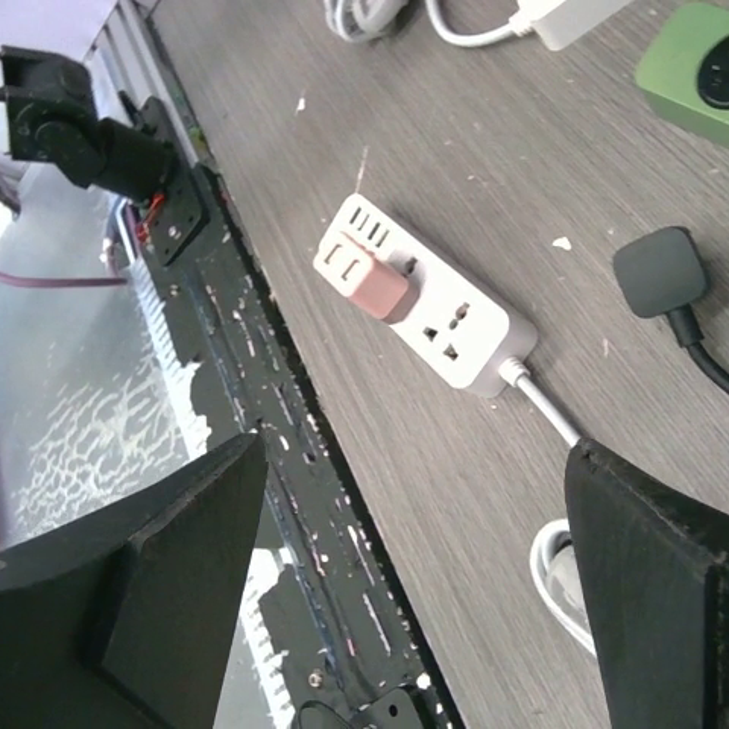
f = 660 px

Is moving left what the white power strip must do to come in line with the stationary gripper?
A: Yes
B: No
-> A
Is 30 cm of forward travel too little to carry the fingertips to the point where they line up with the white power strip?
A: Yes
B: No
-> B
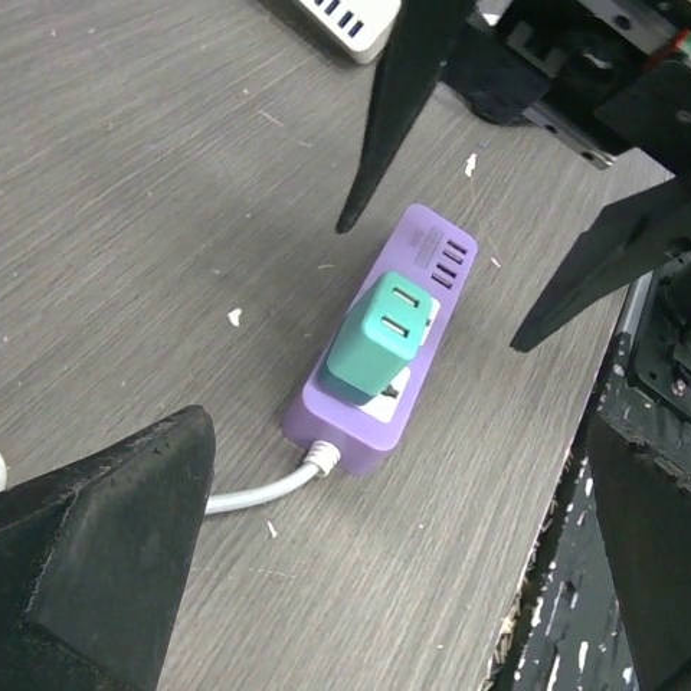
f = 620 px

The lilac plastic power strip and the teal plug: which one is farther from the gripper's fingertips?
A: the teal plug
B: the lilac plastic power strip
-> B
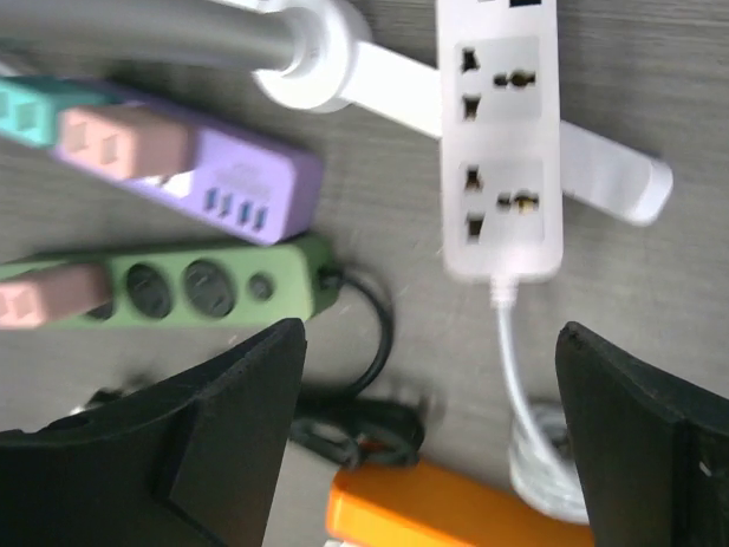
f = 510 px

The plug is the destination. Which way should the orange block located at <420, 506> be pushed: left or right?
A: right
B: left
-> B
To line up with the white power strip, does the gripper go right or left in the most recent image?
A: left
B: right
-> B
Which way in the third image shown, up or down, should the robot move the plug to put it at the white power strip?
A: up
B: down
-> A
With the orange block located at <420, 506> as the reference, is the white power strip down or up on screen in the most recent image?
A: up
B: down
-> A
